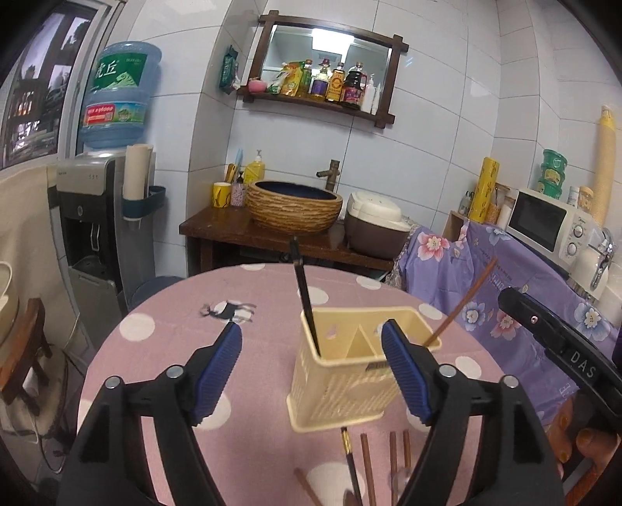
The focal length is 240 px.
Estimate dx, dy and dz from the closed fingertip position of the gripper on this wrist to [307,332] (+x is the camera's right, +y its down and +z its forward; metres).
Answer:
(-0.004, 0.028, 0.074)

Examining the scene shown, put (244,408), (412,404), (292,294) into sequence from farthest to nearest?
1. (292,294)
2. (244,408)
3. (412,404)

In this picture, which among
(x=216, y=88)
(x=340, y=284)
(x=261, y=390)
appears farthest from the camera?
(x=216, y=88)

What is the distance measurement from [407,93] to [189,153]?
1.088m

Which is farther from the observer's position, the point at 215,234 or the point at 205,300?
the point at 215,234

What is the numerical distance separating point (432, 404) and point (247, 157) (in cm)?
123.8

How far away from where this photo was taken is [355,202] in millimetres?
785

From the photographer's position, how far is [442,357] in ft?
1.352

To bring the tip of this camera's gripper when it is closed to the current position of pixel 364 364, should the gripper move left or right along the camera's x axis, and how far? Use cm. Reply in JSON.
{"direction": "right", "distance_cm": 4.5}

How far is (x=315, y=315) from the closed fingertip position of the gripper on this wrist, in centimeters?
10.9

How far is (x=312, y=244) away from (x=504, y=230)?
95.0cm

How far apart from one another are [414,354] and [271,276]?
514 millimetres

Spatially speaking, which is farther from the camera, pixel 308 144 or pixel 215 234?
pixel 308 144

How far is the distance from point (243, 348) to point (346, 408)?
0.196 meters

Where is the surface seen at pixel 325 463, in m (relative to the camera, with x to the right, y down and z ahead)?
(0.016, 0.241, 0.208)

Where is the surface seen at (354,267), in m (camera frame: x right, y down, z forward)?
(0.157, 0.024, 0.876)

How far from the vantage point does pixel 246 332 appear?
15.53 inches

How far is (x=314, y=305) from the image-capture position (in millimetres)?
505

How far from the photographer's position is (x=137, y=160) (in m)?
0.515

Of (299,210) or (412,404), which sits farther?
(299,210)

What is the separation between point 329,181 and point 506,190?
953 mm

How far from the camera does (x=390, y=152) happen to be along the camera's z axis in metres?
1.101

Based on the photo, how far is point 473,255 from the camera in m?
0.978

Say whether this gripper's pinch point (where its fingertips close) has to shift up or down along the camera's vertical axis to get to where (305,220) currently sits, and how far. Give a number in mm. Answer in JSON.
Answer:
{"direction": "up", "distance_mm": 176}

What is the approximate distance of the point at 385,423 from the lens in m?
0.271

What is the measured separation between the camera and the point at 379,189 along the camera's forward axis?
46.75 inches

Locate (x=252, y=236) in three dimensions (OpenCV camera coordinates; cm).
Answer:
(-20.2, -8.6, 79.5)
